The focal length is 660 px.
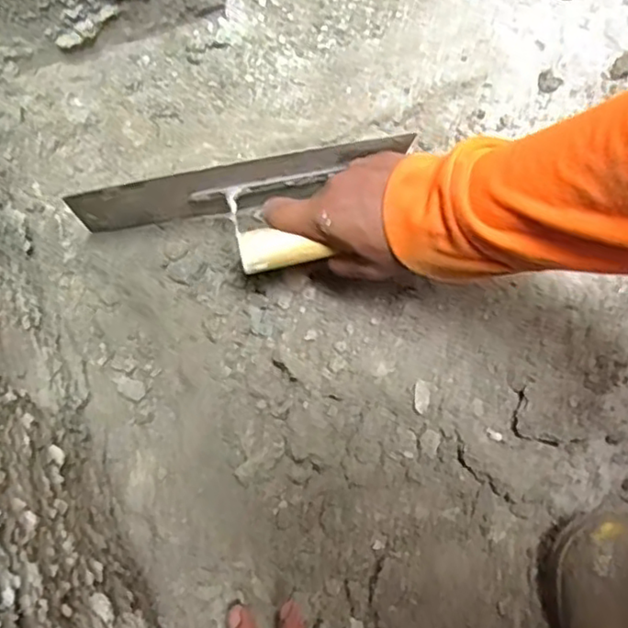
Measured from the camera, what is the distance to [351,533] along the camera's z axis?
495 millimetres

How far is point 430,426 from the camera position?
519 millimetres

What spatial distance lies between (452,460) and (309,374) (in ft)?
0.426

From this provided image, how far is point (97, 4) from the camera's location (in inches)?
20.18

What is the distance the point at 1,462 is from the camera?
0.864 feet

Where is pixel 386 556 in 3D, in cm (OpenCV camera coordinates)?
(5.4, 18.0, 49.2)

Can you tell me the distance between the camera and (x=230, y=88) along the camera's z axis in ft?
1.908

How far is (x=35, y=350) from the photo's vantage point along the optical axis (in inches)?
16.09

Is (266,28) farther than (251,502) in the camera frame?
Yes

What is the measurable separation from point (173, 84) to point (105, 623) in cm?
43.7

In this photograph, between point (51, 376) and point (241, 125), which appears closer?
point (51, 376)

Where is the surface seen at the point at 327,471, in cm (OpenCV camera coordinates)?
(1.0, 12.0, 50.5)

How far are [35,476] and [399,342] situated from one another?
1.077 ft

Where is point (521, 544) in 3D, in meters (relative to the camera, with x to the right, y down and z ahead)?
(0.157, 0.174, 0.499)

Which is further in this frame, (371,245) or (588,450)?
(588,450)

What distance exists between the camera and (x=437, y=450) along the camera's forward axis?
1.687 ft

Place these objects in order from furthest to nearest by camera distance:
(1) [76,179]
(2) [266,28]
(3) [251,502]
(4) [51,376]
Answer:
1. (2) [266,28]
2. (1) [76,179]
3. (3) [251,502]
4. (4) [51,376]

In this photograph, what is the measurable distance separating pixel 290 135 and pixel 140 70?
0.139 m

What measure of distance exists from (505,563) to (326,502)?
14.2 centimetres

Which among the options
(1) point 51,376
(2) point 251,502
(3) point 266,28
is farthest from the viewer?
(3) point 266,28

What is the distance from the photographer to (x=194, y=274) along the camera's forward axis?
53.3 centimetres

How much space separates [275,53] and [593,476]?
0.450 m

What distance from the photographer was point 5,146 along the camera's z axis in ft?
1.739
